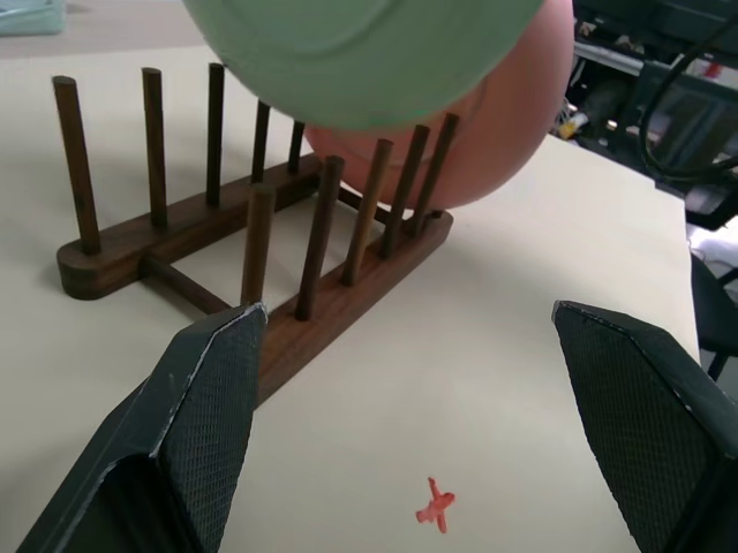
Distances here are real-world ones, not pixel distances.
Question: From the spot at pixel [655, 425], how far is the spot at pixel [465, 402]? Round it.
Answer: 6 in

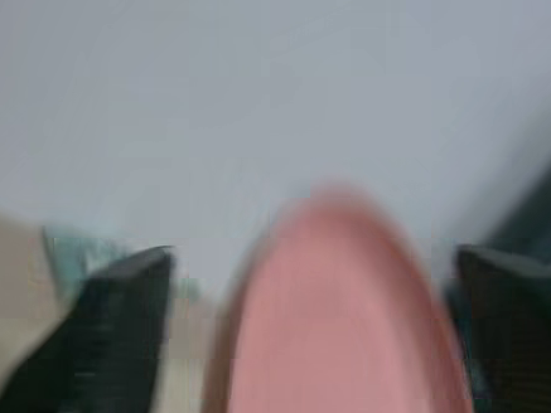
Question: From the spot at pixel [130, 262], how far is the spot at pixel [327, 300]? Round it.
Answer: 5 in

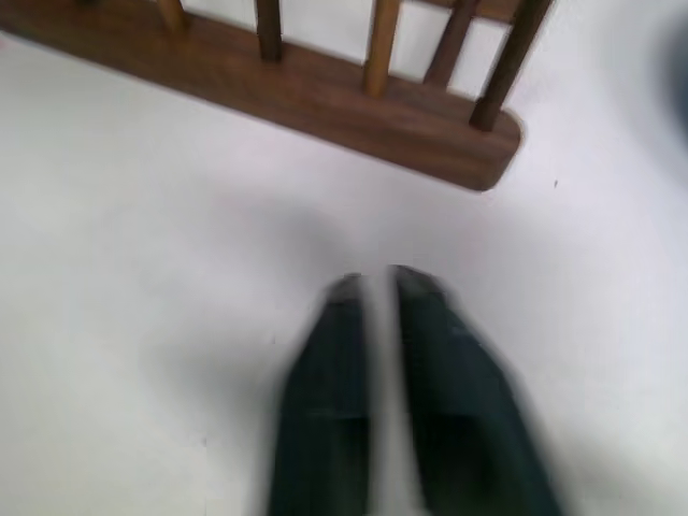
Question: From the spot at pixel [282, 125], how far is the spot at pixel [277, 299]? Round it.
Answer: 3 in

